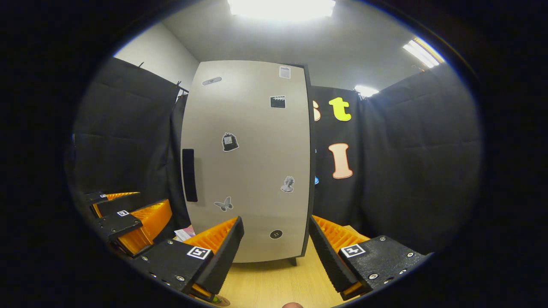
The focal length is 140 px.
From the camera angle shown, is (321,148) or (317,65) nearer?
(321,148)

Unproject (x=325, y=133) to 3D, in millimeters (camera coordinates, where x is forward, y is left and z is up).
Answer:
(1066, -422, 220)

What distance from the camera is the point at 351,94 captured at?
120.9 centimetres

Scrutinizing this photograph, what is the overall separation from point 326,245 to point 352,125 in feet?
4.197

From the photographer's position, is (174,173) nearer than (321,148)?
Yes

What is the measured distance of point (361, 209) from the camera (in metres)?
0.885

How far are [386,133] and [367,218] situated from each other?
0.778m

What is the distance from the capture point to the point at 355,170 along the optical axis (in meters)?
0.968

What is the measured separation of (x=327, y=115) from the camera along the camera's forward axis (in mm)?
1126

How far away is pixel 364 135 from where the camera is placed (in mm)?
1035

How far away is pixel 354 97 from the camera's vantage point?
119.4 cm

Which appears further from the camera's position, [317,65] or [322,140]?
[317,65]

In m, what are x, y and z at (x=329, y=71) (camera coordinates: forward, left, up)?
(1.564, -0.821, 1.469)

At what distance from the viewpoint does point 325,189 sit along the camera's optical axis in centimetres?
93.8

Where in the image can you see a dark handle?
(189, 174)

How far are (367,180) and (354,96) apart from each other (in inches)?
41.02

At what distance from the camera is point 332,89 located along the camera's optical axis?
124.1 centimetres

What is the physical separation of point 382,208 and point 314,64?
222.2 cm
